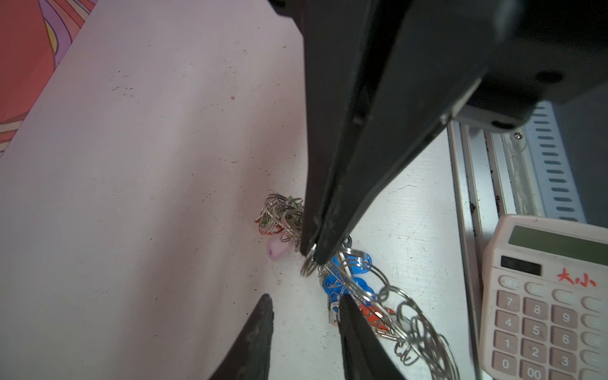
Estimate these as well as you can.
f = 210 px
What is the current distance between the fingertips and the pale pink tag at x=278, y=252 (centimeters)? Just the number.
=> 17.0
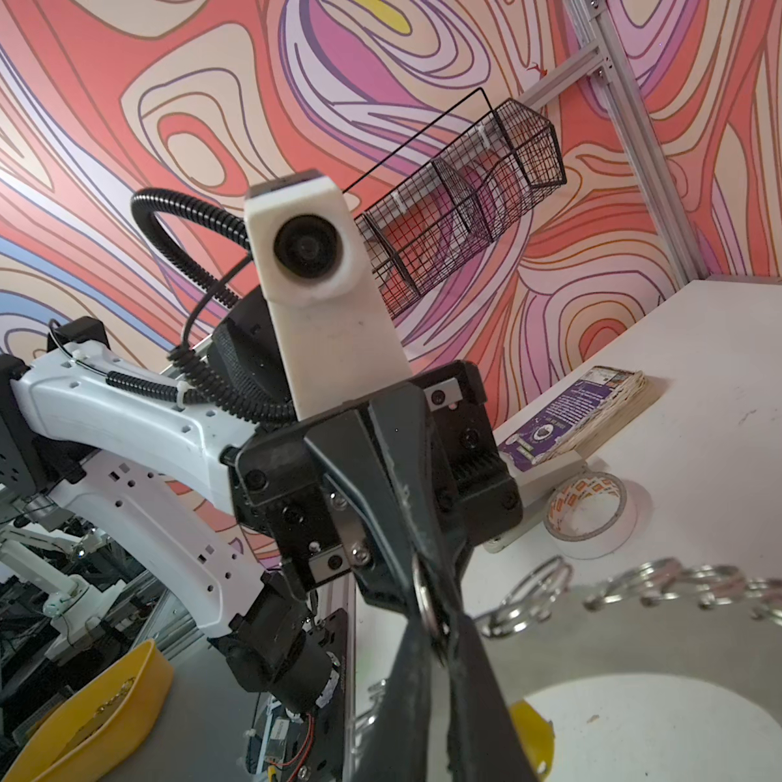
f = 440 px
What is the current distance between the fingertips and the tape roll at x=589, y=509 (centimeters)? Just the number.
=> 41.9
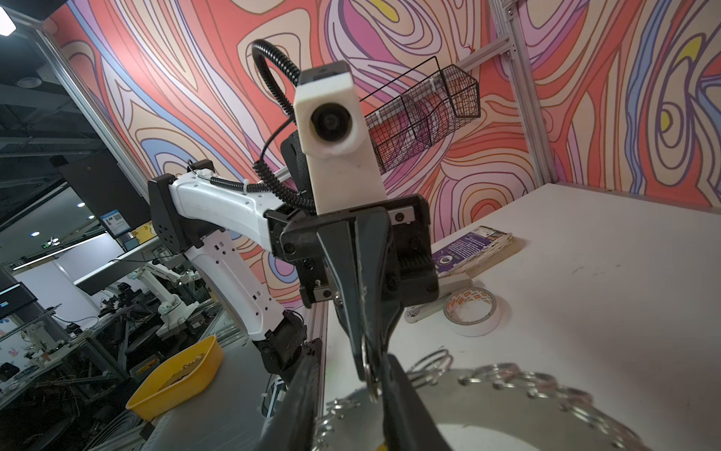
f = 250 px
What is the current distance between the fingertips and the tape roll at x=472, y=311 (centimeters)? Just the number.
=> 43.8
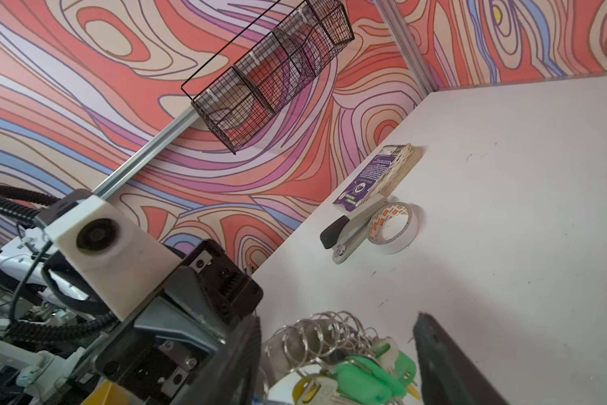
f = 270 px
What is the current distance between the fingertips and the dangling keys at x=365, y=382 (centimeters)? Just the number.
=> 9.1
